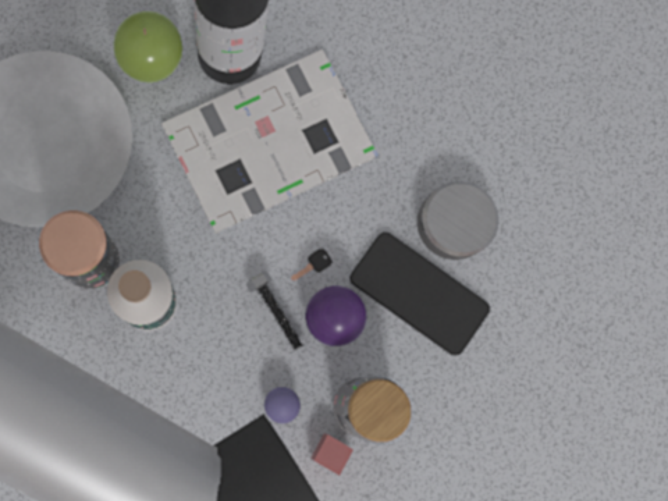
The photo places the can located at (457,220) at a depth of 91 cm.
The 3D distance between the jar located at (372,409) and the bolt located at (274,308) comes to 16 cm.
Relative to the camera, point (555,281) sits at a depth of 95 cm.
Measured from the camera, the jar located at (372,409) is 80 cm away.
